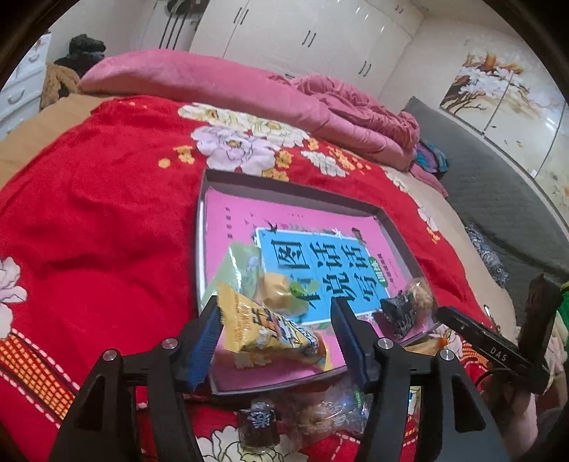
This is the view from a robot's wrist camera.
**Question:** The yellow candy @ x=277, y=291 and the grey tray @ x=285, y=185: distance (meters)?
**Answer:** 0.166

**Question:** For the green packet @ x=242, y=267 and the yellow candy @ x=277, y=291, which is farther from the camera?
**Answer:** green packet

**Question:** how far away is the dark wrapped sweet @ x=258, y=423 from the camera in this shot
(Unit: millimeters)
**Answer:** 106

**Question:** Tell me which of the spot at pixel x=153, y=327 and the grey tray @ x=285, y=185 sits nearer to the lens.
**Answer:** spot at pixel x=153, y=327

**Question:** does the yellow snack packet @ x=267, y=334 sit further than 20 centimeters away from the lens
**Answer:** no

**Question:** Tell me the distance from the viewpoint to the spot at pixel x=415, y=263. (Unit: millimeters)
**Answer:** 296

